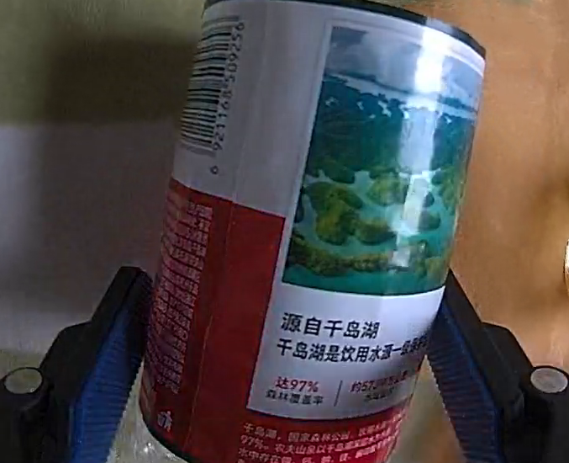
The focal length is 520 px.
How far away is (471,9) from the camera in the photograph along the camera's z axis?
0.142m

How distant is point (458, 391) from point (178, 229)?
0.197ft

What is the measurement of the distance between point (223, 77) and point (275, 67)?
0.034 feet

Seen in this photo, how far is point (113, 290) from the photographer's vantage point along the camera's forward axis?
0.346ft

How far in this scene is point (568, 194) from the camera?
17.2 centimetres

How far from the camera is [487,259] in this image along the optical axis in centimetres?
16.6

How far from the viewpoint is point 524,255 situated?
0.170 metres

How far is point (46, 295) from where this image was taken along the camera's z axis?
0.459 ft

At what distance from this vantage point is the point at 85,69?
12.4cm

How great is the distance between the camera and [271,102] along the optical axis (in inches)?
3.15

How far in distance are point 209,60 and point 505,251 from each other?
0.126m

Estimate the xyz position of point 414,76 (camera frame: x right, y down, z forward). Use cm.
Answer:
(2.1, -2.5, 8.0)

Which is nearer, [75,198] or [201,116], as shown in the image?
[201,116]

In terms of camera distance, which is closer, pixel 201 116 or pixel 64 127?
pixel 201 116

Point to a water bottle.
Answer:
(314,246)

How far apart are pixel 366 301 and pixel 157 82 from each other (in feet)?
0.268

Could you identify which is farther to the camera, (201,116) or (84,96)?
(84,96)

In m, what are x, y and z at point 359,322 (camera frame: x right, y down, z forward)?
(0.012, 0.016, 0.086)
